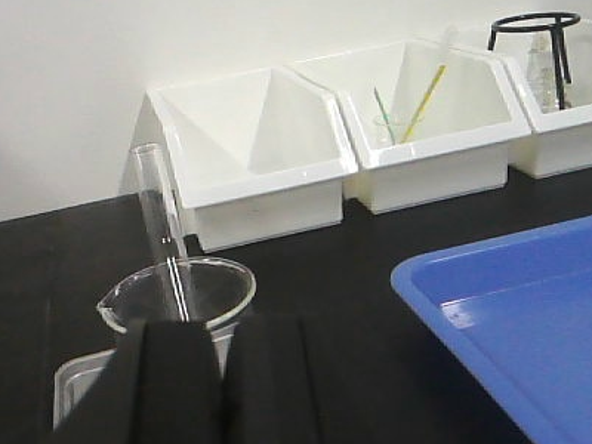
Is the spot at 406,407 nearer than 0.2 m to the camera or not? True or false?
False.
Work out how far the spot at 410,19 is from the camera's viewpoint. (Unit: m)
0.846
Taking the spot at 313,258 as the reference, how far behind it is the spot at 283,89 in depth, in m?
0.162
